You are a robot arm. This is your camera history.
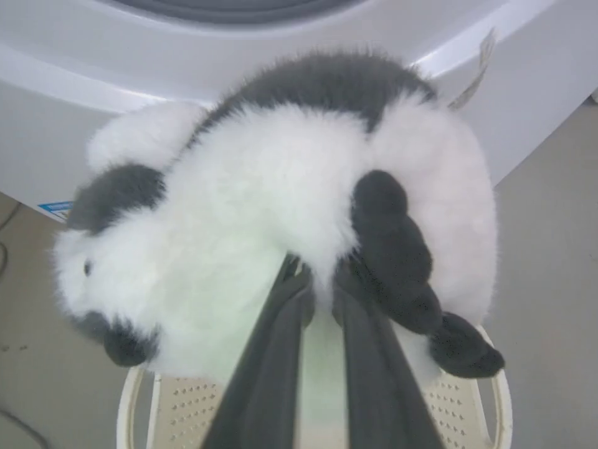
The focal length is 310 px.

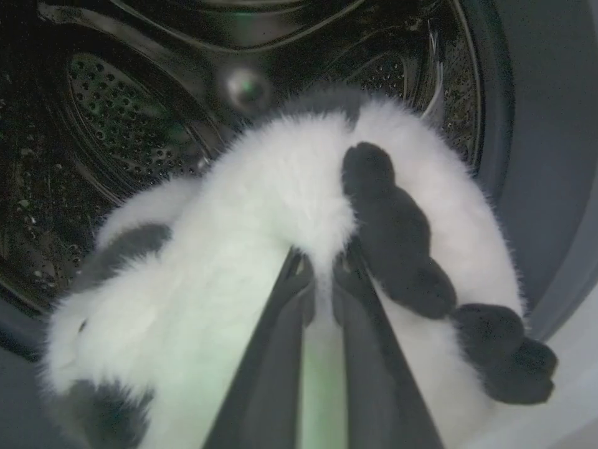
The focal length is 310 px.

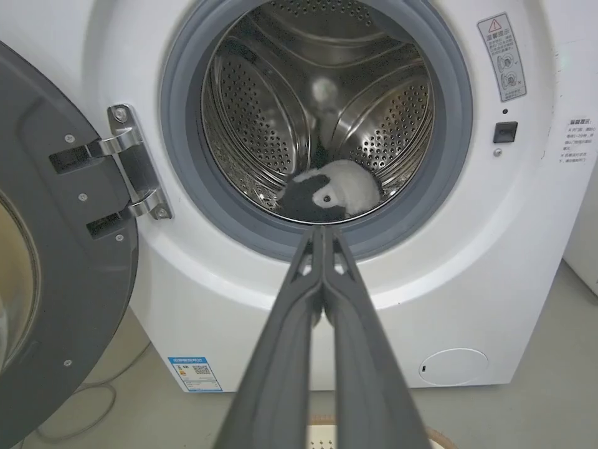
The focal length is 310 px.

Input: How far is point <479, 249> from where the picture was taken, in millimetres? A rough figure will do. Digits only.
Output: 365
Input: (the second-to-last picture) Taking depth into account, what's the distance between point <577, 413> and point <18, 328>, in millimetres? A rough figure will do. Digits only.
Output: 348
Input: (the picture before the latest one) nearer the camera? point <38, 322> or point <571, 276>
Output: point <571, 276>
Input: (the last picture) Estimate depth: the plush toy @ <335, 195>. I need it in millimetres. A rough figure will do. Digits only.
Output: 462
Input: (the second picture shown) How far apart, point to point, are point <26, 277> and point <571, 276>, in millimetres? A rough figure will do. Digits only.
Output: 311
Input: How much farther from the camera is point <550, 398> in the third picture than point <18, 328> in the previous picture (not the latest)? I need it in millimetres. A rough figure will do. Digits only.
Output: 299
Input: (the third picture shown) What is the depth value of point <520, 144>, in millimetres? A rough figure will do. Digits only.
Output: 305
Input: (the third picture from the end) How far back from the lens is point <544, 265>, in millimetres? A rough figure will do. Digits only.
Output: 422
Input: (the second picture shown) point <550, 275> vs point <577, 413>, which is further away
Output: point <577, 413>
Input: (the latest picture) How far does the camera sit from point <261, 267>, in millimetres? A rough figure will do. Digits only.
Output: 445
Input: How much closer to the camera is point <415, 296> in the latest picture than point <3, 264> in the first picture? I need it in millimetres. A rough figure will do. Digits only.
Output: 113
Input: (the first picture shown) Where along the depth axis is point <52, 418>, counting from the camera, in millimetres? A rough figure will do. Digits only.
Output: 418
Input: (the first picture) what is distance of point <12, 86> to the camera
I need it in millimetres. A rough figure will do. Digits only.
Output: 235
